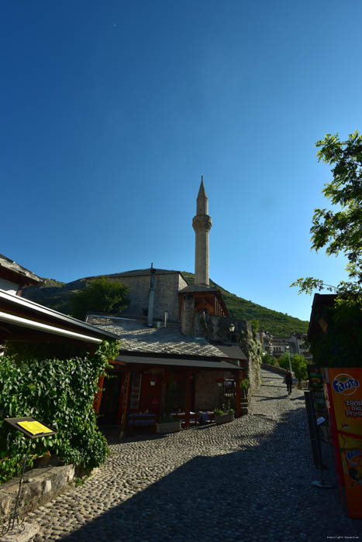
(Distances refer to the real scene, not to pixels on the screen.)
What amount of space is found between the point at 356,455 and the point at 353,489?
463mm

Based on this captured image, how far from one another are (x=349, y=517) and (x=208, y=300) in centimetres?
1954

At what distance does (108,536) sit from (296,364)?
36264mm

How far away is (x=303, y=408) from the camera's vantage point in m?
13.4

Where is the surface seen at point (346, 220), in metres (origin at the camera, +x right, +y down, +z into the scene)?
(4.64, -1.42, 7.23)

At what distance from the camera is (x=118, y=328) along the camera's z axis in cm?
1519

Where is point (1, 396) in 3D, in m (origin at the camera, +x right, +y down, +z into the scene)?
(-2.48, 1.74, 3.58)

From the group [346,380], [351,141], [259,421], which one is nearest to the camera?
[346,380]

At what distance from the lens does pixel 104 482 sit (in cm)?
496

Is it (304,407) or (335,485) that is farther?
(304,407)

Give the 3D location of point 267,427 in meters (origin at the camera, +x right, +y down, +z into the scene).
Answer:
(3.31, 6.04, 9.95)

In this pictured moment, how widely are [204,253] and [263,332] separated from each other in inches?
1120

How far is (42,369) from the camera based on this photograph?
437 centimetres

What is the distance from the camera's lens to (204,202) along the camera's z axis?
33.6m

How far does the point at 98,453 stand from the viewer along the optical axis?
205 inches

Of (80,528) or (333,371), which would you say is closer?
(80,528)

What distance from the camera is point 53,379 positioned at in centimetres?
449

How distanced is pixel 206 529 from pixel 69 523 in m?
1.89

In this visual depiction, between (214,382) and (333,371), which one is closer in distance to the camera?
(333,371)

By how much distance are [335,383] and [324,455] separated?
385cm

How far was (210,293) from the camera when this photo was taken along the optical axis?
2070 centimetres

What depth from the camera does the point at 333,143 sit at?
7184 mm

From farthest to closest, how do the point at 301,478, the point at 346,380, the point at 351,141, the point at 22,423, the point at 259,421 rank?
1. the point at 259,421
2. the point at 351,141
3. the point at 301,478
4. the point at 346,380
5. the point at 22,423
